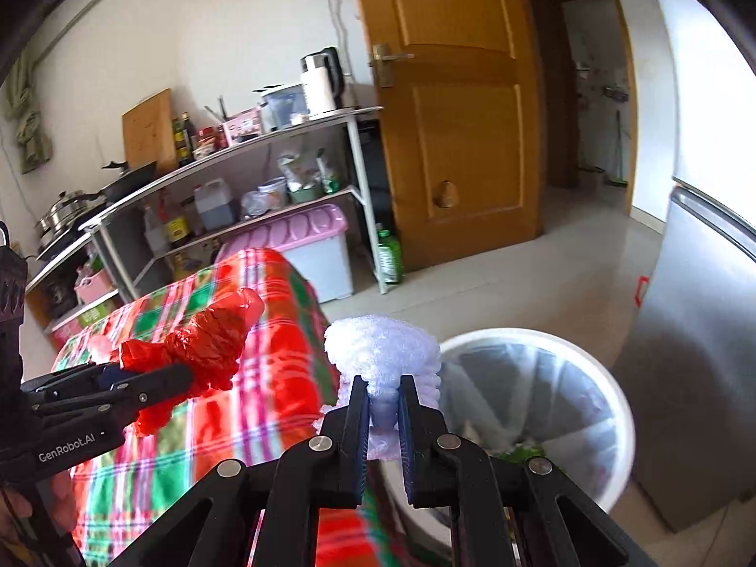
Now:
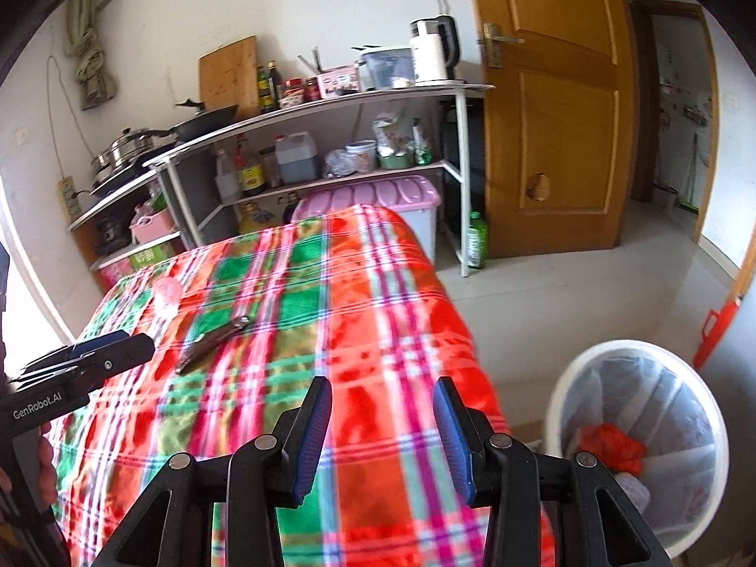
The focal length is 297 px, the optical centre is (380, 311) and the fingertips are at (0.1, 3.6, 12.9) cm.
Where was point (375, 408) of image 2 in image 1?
[221, 415]
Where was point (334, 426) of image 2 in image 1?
[195, 430]
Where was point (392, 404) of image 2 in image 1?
[232, 411]
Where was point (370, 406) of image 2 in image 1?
[218, 414]
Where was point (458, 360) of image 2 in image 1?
[285, 372]
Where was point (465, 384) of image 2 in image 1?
[285, 391]
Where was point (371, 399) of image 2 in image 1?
[219, 409]
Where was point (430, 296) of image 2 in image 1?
[276, 323]
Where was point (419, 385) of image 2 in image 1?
[251, 395]
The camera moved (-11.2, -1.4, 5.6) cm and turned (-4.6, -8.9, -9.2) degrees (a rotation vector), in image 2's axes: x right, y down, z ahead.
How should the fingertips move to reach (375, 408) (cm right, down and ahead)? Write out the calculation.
In image 1: (221, 415)
Lens distortion: too large to triangulate
Estimated depth: about 19.4 cm
Right of the camera: about -0.3 cm
Down from the camera: about 6.6 cm
Offset = (right, down, depth) - fingertips = (-0.3, 6.6, 19.4) - (0.1, 3.6, 12.9) = (-0.4, 3.0, 6.5) cm
If I closed now, would that point be between the fingertips? no
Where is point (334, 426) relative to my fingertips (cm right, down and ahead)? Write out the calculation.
In image 1: (195, 430)
Lens distortion: too large to triangulate
Estimated depth: about 18.7 cm
Right of the camera: about -3.1 cm
Down from the camera: about 7.7 cm
Offset = (right, down, depth) - fingertips = (-3.1, 7.7, 18.7) - (0.1, 3.6, 12.9) = (-3.2, 4.1, 5.8) cm
If I closed now, would that point be between the fingertips? no
